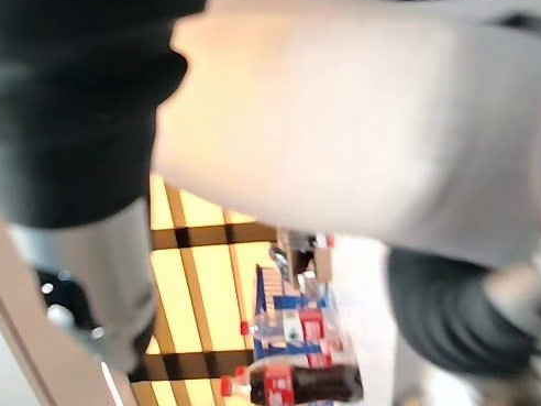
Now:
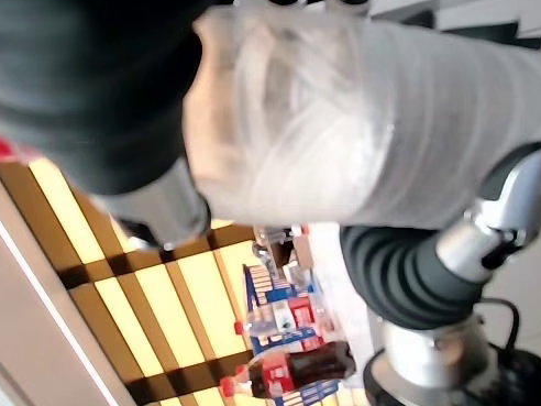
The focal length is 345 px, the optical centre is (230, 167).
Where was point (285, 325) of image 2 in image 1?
[292, 335]
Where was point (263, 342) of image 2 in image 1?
[264, 346]
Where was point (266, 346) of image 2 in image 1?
[267, 350]
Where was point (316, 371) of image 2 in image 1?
[319, 390]
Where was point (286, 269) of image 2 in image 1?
[301, 278]
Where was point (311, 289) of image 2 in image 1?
[323, 304]
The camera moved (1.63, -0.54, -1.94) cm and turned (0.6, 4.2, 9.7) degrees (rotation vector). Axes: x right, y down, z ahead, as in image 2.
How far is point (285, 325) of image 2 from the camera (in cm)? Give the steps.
In image 1: (292, 335)
Lens distortion: small
With the camera's turn undone = (292, 335) rotated by (-0.6, -4.2, -9.7) degrees = (294, 327)
Parallax in x = 294 - 285 = 9 px, too small to triangulate
Depth by eye ≈ 83.4 cm
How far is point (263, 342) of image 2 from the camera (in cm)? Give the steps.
In image 1: (264, 346)
Lens distortion: small
With the camera's turn undone = (264, 346) rotated by (-0.6, -4.2, -9.7) degrees = (269, 343)
Parallax in x = 269 - 263 = 6 px, too small to triangulate
Depth by eye ≈ 85.2 cm
